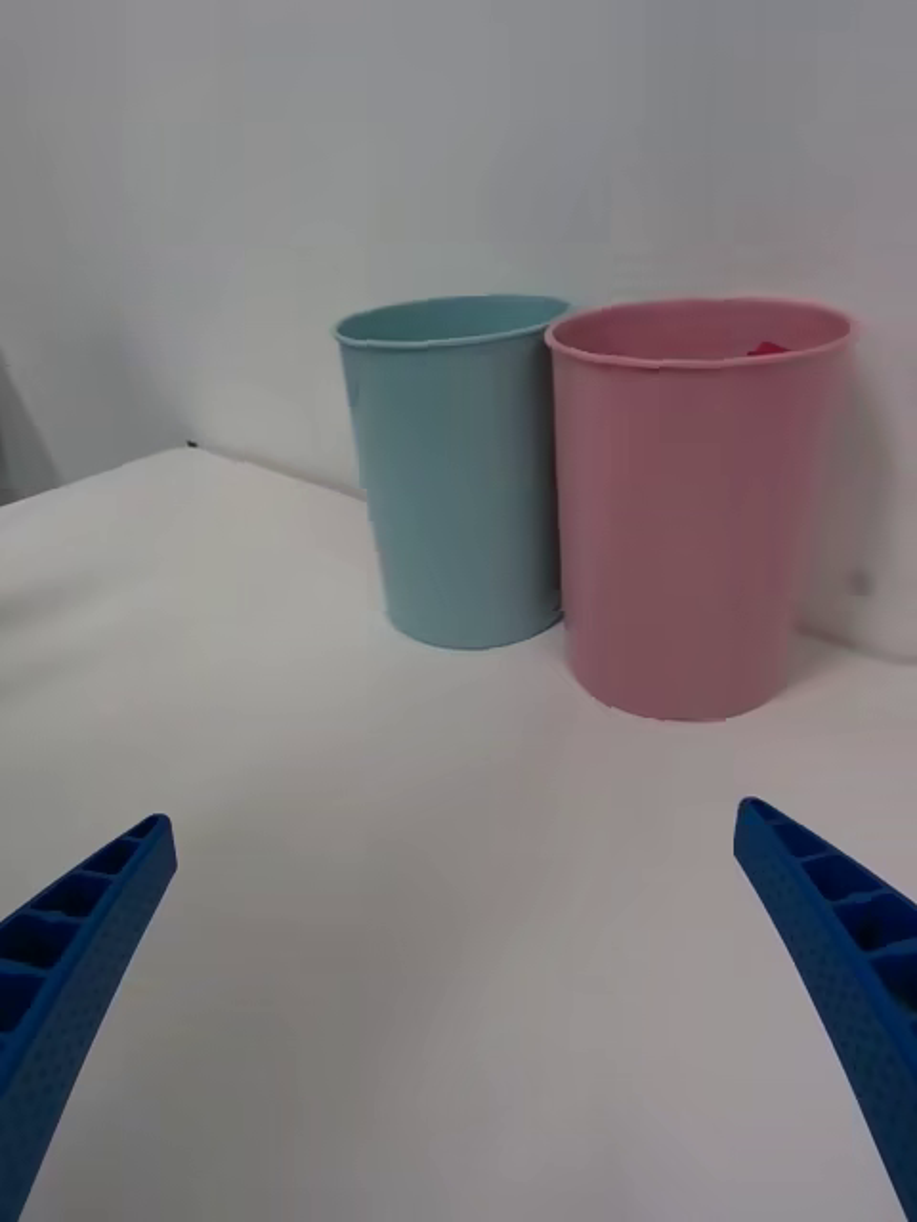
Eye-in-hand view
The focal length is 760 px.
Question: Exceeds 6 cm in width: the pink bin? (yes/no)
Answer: Yes

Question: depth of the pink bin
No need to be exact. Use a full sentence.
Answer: From the lens, the pink bin is about 39 cm away.

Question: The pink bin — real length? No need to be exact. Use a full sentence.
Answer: The longest measurement of the pink bin is around 26 cm.

